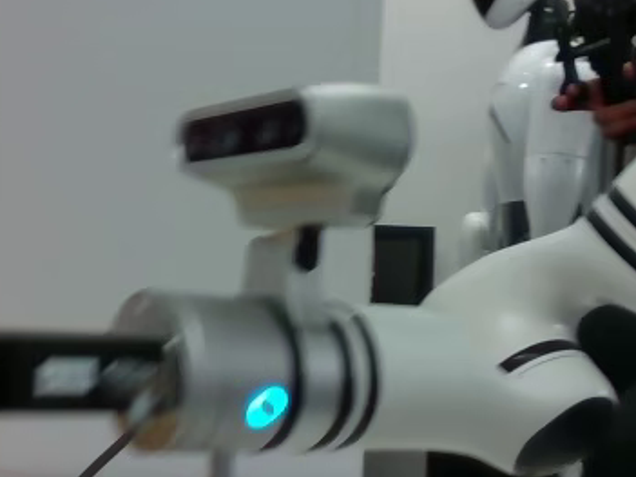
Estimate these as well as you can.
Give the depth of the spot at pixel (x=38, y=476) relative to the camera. Approx. 80.7 cm.
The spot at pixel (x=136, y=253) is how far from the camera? Approx. 79.4 cm.
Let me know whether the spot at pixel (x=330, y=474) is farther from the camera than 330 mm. Yes.
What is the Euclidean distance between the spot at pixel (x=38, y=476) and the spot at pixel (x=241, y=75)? Approx. 33.1 cm.
